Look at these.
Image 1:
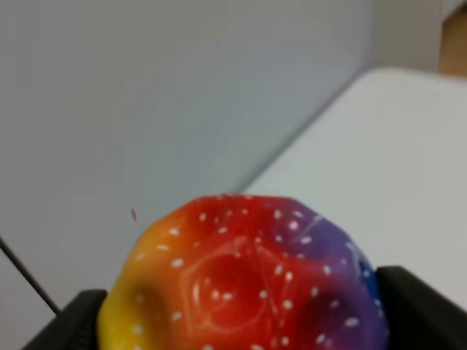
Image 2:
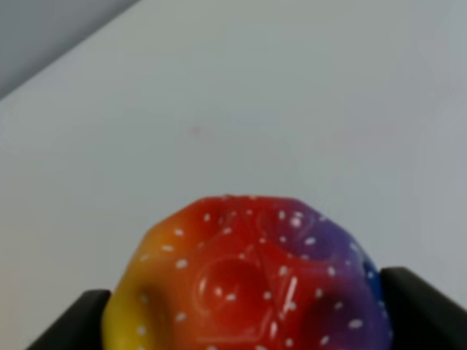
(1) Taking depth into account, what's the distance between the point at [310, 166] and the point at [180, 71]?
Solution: 0.112 meters
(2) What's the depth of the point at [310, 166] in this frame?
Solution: 0.263 meters
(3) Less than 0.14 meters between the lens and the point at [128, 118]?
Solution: No
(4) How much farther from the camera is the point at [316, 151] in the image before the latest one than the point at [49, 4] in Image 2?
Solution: 0.161 meters
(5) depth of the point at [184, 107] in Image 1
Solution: 0.369 meters
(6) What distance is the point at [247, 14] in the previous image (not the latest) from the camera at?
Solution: 0.392 meters
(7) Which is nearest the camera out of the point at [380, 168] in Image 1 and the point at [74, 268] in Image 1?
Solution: The point at [74, 268] in Image 1
